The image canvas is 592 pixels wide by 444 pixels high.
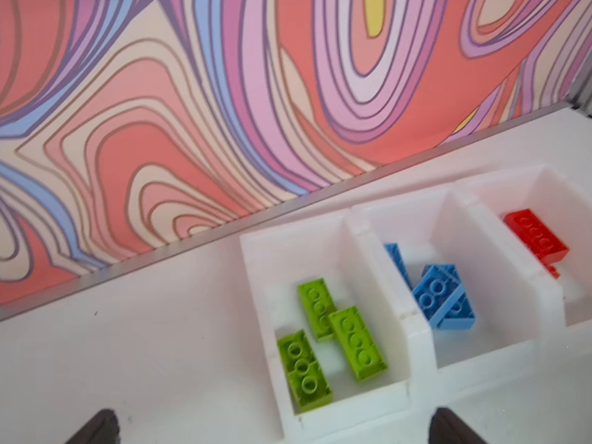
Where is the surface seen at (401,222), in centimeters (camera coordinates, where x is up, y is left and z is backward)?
(-0.1, -11.7, -40.7)

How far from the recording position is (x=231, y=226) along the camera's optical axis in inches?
19.62

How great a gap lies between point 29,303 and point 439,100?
24.70 inches

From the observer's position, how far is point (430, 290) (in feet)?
1.148

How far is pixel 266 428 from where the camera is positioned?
0.312 metres

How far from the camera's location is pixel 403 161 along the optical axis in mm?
585

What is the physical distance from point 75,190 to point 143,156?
3.28 inches

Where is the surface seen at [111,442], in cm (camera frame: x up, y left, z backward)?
(-5.4, 4.8, -8.7)

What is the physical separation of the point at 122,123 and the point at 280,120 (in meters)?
0.187

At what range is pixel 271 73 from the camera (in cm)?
40.9

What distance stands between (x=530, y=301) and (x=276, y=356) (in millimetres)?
226

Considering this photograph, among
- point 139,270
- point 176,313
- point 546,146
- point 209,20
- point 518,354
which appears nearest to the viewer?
point 518,354

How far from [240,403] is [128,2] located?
1.170 ft

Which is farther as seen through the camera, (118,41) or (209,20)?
(209,20)

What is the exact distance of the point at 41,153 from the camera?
13.53 inches

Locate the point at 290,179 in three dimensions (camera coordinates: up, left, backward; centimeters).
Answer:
(5.7, 1.0, -51.2)

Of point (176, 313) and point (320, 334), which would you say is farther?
point (176, 313)

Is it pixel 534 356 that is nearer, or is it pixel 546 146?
pixel 534 356

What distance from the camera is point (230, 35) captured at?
0.364m

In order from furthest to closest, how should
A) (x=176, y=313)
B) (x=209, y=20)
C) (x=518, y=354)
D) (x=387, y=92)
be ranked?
(x=387, y=92) → (x=176, y=313) → (x=209, y=20) → (x=518, y=354)

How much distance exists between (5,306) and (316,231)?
0.398m

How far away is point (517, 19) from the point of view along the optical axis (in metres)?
0.527

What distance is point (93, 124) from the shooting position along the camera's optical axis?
35.2cm
